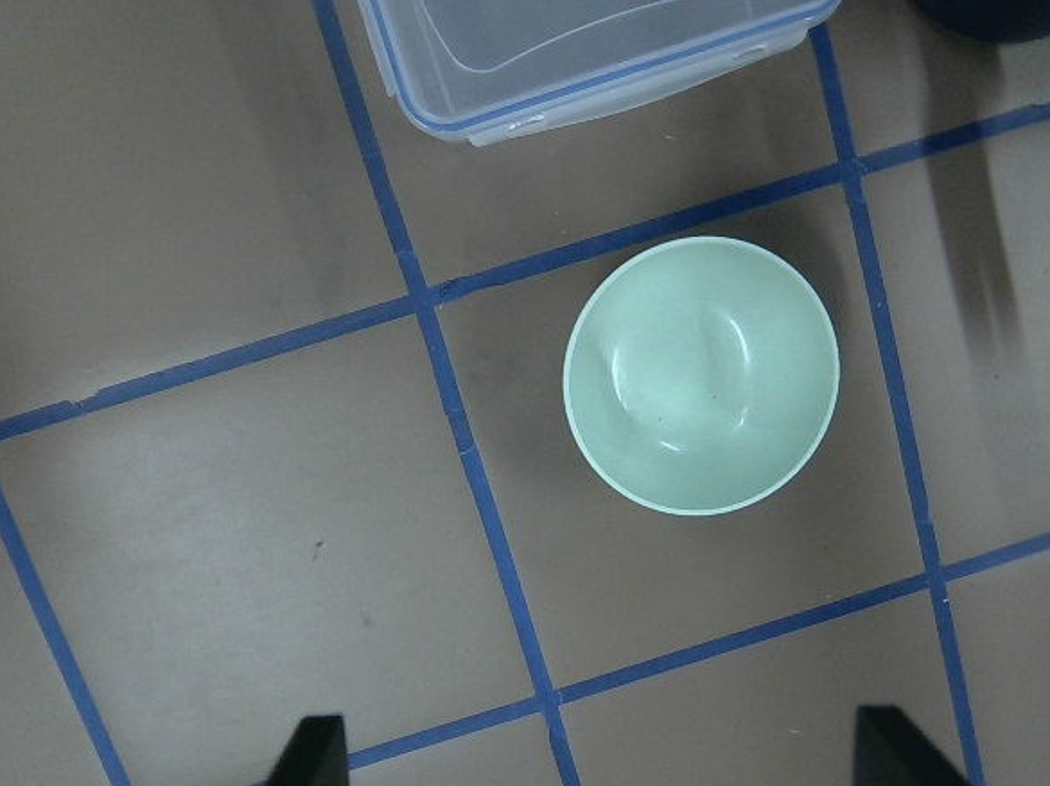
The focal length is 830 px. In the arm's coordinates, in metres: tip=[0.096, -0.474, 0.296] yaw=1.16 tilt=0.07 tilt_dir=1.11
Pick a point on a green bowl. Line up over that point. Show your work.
Green bowl: pixel (702, 368)
Spot straight below the gripper: (520, 470)
Offset right in the image: about 0.100 m
Offset up in the image: about 0.053 m
Image right, in the arm's axes = (cos(yaw), sin(yaw)) = (cos(1.16), sin(1.16)) = (0.399, 0.917)
Image up, in the arm's axes = (-sin(yaw), cos(yaw)) = (-0.917, 0.399)
Move = offset right * image right + offset up * image up = 0.100 * (0.399, 0.917) + 0.053 * (-0.917, 0.399) = (-0.009, 0.113) m
Target = tip + move = (0.096, -0.474) + (-0.009, 0.113) = (0.087, -0.361) m
Distance to move = sqrt((-0.009)^2 + 0.113^2) = 0.113 m
Already lined up (within 0.02 m)? 0.113 >= 0.02, so no
